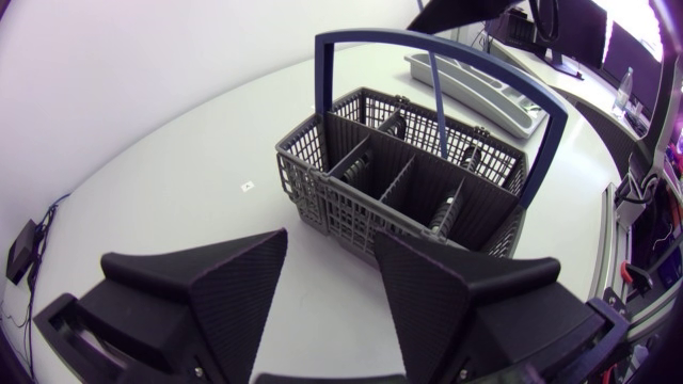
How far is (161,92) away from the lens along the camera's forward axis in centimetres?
48.4

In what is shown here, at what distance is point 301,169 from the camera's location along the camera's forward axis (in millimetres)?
221

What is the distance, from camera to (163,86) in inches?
18.97

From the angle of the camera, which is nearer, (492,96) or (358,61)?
(492,96)

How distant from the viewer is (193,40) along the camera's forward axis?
1.533 feet

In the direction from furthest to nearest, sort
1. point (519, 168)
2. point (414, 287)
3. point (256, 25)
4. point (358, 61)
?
1. point (358, 61)
2. point (256, 25)
3. point (519, 168)
4. point (414, 287)

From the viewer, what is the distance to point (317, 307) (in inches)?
8.82

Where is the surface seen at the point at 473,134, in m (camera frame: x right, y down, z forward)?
(0.155, -0.043, 0.230)

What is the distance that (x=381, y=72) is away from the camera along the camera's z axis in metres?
0.605

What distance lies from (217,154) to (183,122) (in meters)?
0.210

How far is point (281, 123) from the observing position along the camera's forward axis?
460 millimetres

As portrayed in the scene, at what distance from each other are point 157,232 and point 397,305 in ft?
1.204

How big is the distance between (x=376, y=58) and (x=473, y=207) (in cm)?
63.0

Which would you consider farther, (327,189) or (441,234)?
(327,189)

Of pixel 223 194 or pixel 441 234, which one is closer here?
pixel 441 234

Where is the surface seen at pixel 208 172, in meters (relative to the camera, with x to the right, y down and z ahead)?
(-0.211, -0.003, 0.379)

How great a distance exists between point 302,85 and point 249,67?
0.191 m

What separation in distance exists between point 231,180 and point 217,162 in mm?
62

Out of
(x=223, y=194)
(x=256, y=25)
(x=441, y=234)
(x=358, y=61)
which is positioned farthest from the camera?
(x=358, y=61)

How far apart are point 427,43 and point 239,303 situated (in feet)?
0.562

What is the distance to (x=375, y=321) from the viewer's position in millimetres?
209

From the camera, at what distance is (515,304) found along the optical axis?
0.036m

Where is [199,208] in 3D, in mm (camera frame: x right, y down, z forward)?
(-200, 52, 325)
